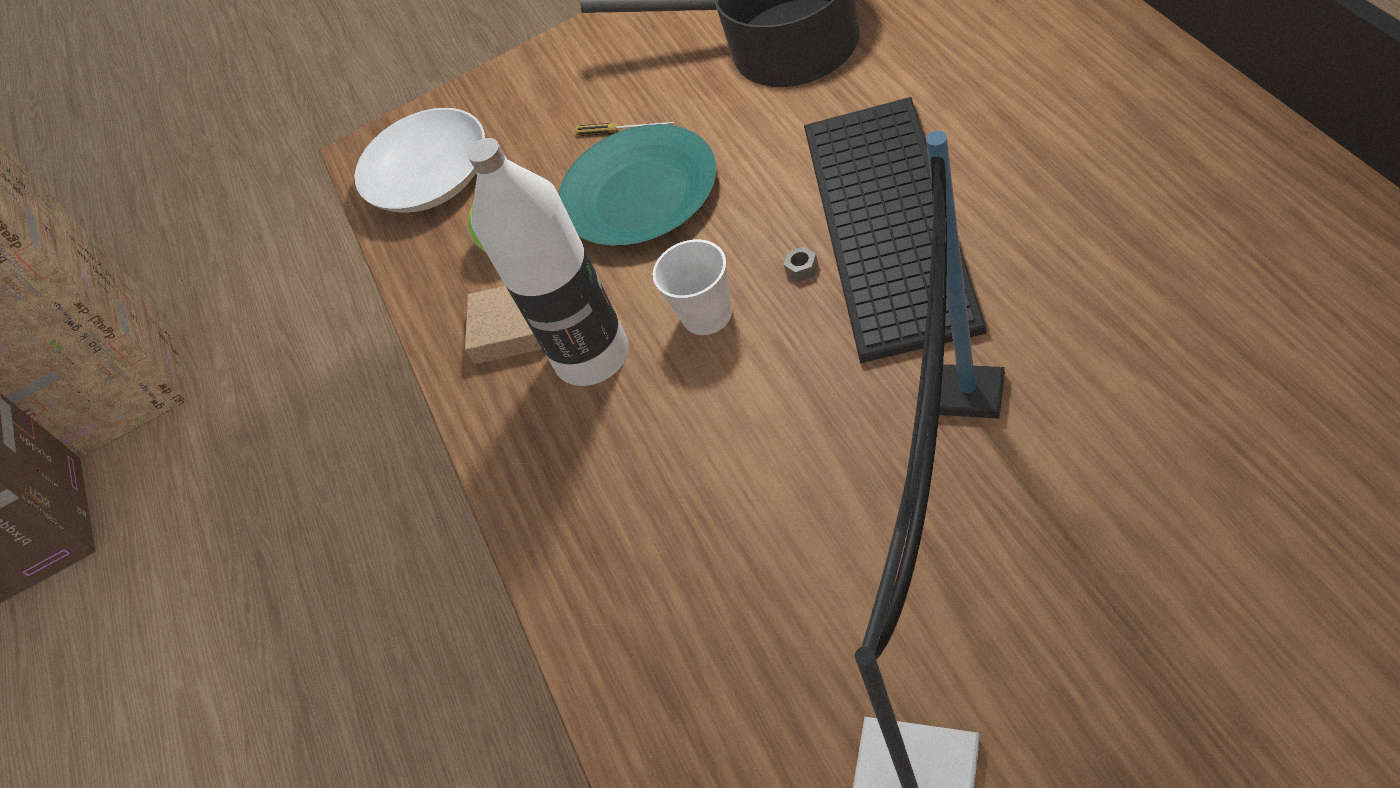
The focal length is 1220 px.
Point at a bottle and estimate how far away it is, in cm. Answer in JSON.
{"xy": [545, 267], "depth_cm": 117.6}
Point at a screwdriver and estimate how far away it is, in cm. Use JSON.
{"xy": [605, 128], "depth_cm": 154.6}
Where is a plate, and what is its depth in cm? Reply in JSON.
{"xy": [638, 184], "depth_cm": 148.1}
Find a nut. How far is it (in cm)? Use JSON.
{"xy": [799, 258], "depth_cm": 134.6}
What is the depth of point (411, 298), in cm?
147.1
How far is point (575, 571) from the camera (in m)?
1.194
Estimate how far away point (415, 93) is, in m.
2.790
